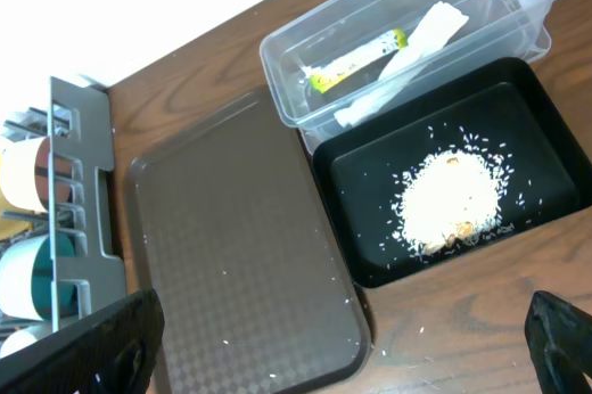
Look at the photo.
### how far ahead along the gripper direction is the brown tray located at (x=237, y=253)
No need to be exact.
347 mm

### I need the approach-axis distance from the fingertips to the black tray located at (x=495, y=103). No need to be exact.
373 mm

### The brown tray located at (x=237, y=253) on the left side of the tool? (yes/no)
yes

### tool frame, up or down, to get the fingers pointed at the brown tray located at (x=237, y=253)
down

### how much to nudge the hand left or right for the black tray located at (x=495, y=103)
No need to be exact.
right by 185 mm

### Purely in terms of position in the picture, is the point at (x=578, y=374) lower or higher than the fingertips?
lower

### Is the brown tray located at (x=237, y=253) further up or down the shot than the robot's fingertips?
up

